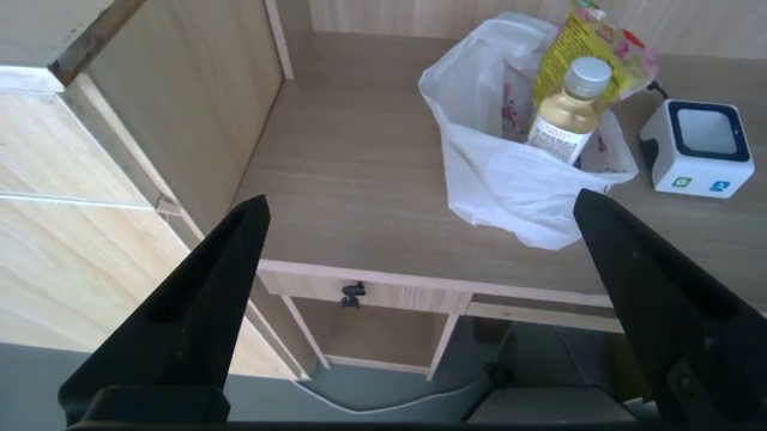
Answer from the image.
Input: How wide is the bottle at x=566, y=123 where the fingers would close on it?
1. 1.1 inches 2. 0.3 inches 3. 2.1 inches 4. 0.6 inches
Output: 3.
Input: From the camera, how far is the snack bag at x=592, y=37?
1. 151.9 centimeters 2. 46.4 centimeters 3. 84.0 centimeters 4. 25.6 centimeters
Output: 2.
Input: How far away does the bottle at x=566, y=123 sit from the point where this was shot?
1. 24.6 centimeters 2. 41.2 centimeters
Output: 2.
